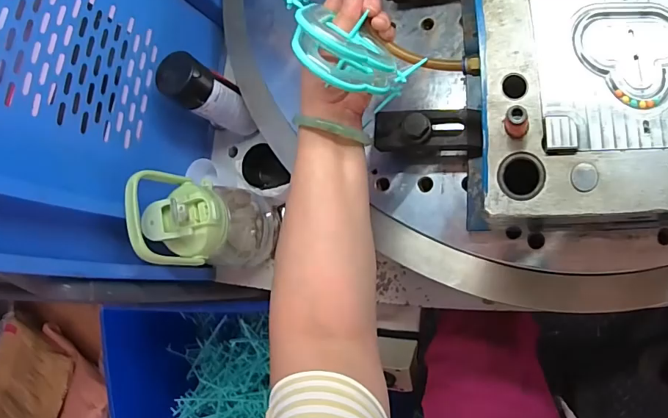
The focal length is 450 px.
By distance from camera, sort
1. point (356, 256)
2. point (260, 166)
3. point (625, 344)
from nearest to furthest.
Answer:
point (356, 256) < point (260, 166) < point (625, 344)

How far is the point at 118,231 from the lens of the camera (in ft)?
1.680

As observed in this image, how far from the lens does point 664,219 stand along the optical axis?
38.9 centimetres

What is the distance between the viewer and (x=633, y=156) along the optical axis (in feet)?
0.876

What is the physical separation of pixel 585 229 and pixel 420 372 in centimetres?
34.0

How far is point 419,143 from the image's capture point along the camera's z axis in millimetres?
453

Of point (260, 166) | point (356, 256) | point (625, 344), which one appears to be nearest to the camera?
point (356, 256)

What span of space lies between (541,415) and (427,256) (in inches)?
12.27

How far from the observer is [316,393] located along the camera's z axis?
1.006 ft

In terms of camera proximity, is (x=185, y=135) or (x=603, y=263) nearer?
(x=603, y=263)

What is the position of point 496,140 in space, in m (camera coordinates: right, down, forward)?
(0.118, -0.047, 0.308)

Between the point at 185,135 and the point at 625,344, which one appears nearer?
the point at 185,135

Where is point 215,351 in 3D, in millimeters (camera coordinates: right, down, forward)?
(-299, 372, 1090)

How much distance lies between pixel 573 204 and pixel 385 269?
1.176 ft

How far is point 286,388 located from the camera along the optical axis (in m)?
0.327

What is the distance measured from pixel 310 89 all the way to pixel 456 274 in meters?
0.249

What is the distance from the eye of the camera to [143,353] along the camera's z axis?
109.5 cm

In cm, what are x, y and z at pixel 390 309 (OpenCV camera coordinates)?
(8.7, 15.7, 68.3)

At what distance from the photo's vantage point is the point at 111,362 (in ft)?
3.408

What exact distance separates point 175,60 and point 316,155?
27.9 cm

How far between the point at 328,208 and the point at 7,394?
200.1 cm

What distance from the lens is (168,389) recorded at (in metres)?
1.088
